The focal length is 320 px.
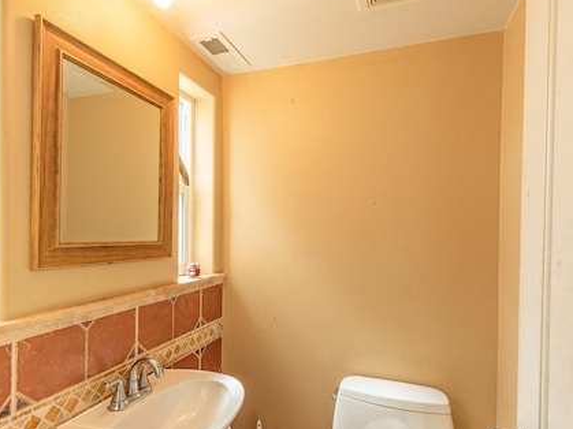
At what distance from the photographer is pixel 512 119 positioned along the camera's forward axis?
1184mm

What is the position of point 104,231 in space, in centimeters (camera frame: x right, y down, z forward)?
(-60, 6, 103)

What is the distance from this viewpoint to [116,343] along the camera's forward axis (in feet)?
3.33

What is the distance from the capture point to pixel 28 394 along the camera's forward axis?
0.77m

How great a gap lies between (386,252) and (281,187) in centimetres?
57

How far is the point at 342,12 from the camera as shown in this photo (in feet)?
3.99

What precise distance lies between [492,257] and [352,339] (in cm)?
67

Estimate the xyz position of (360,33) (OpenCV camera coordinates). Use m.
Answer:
(0.30, -0.74, 1.34)

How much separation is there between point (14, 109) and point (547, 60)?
116 centimetres

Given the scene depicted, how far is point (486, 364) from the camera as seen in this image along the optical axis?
4.23 feet

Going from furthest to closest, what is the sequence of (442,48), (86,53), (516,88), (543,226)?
(442,48) → (516,88) → (86,53) → (543,226)

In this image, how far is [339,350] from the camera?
1.45 meters

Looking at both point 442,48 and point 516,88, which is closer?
point 516,88

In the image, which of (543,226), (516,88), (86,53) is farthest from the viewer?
(516,88)

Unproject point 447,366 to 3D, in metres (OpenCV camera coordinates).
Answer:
(0.66, 0.63, 1.33)

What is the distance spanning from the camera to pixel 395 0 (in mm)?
1153

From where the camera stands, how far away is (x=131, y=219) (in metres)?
1.14

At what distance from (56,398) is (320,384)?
1044mm

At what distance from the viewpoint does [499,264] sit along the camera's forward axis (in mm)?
1278

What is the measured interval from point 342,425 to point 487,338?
2.23 ft

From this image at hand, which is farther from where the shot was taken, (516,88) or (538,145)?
(516,88)

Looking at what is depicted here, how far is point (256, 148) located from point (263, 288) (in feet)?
2.32
